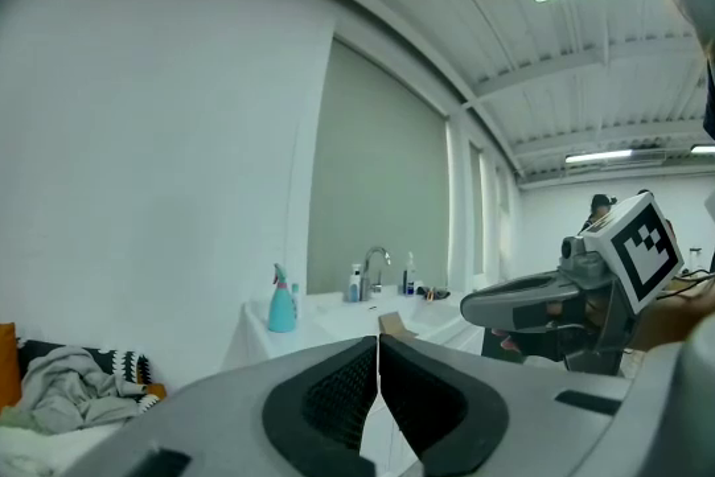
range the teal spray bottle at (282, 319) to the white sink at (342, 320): 271 millimeters
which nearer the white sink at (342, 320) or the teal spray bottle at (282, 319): the teal spray bottle
